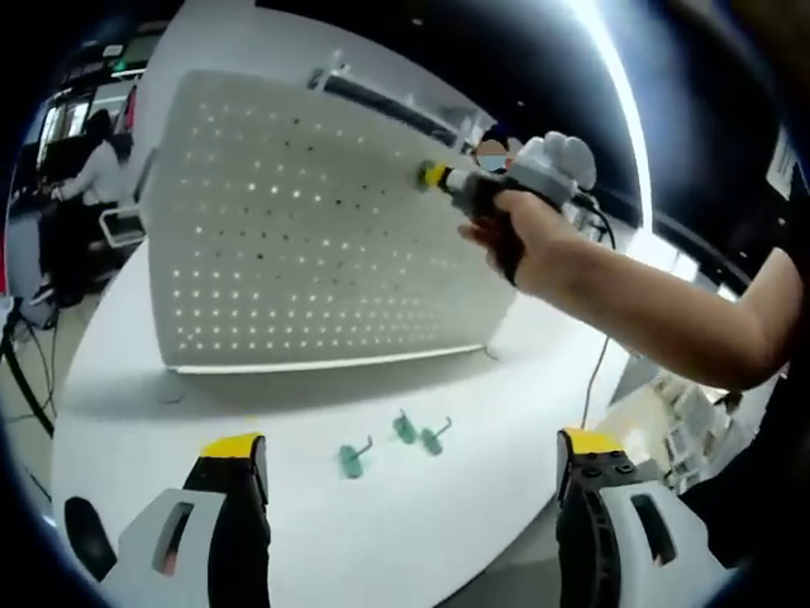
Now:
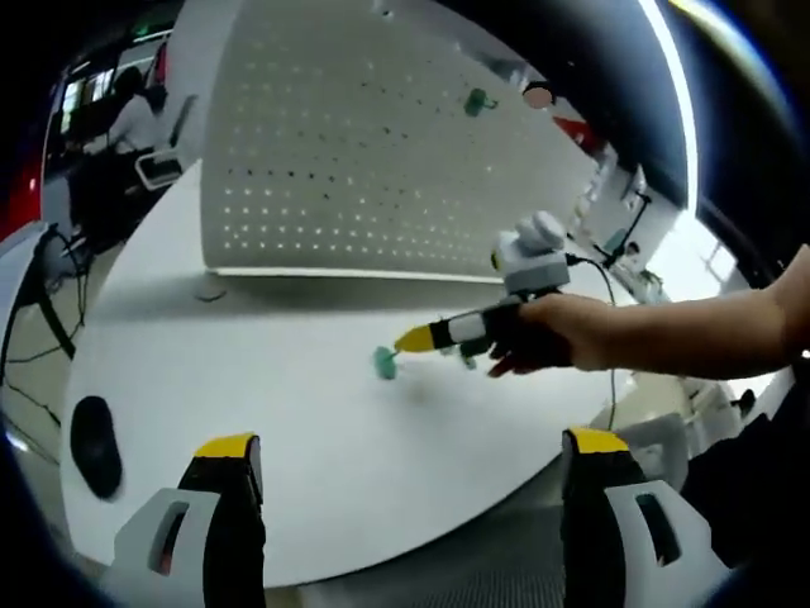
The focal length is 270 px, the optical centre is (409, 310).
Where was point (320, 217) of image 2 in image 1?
[274, 299]
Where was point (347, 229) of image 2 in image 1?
[302, 311]
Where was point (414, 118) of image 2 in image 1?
[367, 187]
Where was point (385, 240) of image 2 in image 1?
[343, 317]
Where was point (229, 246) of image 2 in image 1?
[184, 330]
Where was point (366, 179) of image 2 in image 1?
[318, 257]
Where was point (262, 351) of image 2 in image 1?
hidden
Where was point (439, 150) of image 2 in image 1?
[394, 219]
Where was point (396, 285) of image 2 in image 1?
[358, 361]
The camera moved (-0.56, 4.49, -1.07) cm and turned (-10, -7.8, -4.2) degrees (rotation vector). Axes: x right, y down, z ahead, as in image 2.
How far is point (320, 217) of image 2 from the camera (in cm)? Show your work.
In image 1: (274, 299)
Lens distortion: too large to triangulate
Depth by eye ≈ 33.3 cm
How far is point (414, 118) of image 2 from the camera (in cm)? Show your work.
In image 1: (367, 187)
Lens distortion: too large to triangulate
Depth by eye ≈ 27.7 cm
